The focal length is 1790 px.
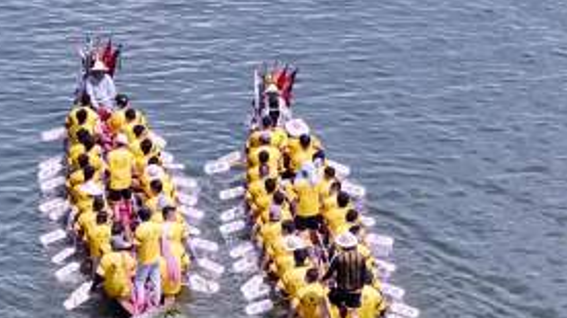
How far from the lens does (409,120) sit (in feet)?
188

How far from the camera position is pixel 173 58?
61.8m

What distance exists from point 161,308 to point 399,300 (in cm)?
628

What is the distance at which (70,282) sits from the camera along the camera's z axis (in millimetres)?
47797

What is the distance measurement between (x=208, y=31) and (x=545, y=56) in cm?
1192

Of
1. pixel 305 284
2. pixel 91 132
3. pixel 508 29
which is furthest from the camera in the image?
pixel 508 29

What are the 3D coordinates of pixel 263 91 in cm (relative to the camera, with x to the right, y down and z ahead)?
(-60, -208, 5505)

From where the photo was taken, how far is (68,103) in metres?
58.9

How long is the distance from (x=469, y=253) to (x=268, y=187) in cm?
583

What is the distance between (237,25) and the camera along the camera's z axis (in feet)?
211

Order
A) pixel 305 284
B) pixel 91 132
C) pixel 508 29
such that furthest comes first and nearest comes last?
pixel 508 29 > pixel 91 132 > pixel 305 284

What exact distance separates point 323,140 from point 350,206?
793 centimetres

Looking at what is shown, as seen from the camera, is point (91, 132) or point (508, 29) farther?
point (508, 29)

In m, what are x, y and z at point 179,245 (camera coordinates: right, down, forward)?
(-2.72, 2.26, 46.99)

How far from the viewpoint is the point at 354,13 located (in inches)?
2574

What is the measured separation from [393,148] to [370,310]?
41.8 ft

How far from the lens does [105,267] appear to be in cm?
4569

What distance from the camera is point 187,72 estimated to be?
60.7 metres

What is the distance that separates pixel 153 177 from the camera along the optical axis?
49608 mm

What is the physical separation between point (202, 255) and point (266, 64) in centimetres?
1303

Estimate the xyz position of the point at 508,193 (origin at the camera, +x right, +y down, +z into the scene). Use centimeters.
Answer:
(657, 102, 5240)

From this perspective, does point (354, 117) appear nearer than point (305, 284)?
No
